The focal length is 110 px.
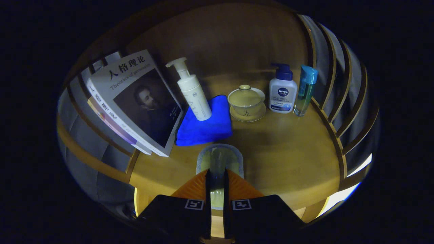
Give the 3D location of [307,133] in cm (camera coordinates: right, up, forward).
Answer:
(19.8, -1.9, 19.1)

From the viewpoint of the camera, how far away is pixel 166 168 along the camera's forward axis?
0.744 ft

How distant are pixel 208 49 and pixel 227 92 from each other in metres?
0.154

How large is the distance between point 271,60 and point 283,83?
0.091 m

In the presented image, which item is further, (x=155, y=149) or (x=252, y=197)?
(x=155, y=149)

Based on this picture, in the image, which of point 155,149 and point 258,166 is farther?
point 155,149

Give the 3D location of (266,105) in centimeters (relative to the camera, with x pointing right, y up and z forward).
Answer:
(12.5, 6.5, 27.4)

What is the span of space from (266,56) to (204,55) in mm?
153

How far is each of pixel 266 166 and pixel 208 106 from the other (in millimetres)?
200

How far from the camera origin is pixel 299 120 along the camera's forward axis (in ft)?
0.720

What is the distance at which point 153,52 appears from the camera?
0.631ft

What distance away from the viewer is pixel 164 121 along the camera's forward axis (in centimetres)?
24.9

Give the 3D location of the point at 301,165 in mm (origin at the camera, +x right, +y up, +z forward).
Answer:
(155, -85, 155)

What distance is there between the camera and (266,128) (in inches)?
9.16

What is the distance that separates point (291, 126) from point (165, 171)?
31.8cm

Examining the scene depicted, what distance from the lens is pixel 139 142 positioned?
0.227 m

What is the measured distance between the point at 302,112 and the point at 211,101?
0.251 meters

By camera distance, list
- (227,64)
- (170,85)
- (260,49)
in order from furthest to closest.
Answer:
(170,85), (227,64), (260,49)

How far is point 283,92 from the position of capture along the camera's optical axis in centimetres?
18.9

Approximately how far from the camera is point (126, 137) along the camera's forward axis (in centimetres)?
19.2

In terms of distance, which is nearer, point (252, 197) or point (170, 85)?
point (252, 197)

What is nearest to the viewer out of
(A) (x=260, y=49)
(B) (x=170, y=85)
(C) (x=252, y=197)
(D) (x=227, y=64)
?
(C) (x=252, y=197)

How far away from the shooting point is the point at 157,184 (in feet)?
0.655
